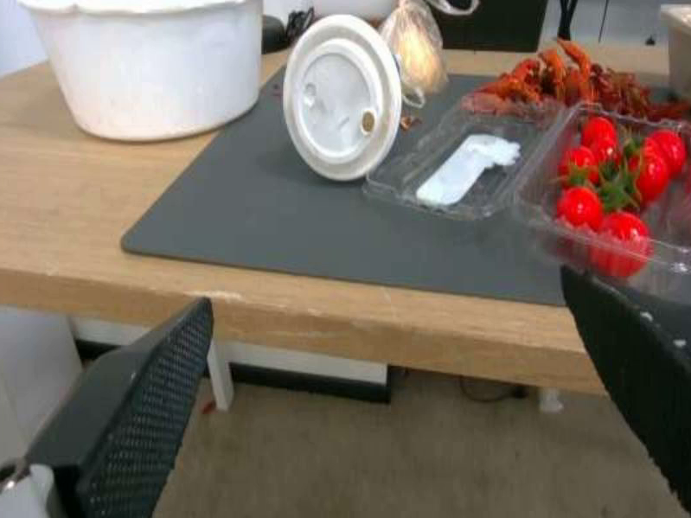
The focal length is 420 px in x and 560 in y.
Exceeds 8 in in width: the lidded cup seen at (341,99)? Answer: No.
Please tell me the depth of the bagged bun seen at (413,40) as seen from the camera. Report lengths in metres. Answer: About 0.48 m.
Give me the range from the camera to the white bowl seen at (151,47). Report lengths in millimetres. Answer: About 347 mm.
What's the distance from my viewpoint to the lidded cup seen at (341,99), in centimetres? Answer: About 30 cm.
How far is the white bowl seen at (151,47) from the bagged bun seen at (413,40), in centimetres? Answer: About 28 cm.
